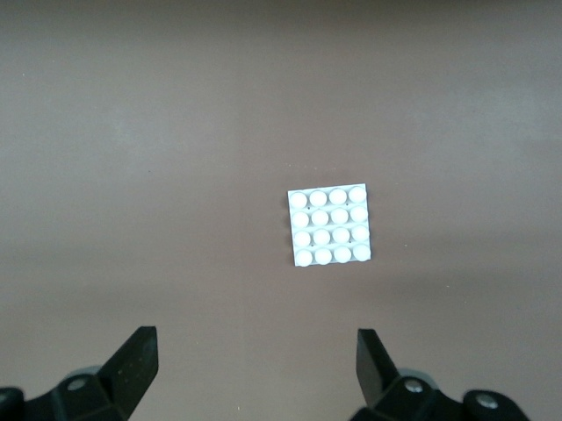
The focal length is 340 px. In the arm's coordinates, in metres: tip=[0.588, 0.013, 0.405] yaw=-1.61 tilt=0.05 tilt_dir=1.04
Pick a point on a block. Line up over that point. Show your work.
Block: at (328, 215)
Where the gripper would land: (285, 225)
Offset right in the picture ≈ 0.071 m
Offset up in the picture ≈ 0.016 m
Picture right, in the arm's axes = (cos(yaw), sin(yaw)) = (cos(-1.61), sin(-1.61)) = (-0.039, -0.999)
Picture up, in the arm's axes = (-sin(yaw), cos(yaw)) = (0.999, -0.039)
Move = offset right × picture right + offset up × picture up = 0.071 × (-0.039, -0.999) + 0.016 × (0.999, -0.039) = (0.013, -0.072) m
New position = tip + move = (0.588, 0.013) + (0.013, -0.072) = (0.601, -0.059) m
Distance to move = √(0.013² + (-0.072)²) = 0.073 m
Lined up before the move (within 0.02 m)? 0.073 ≥ 0.02, so no
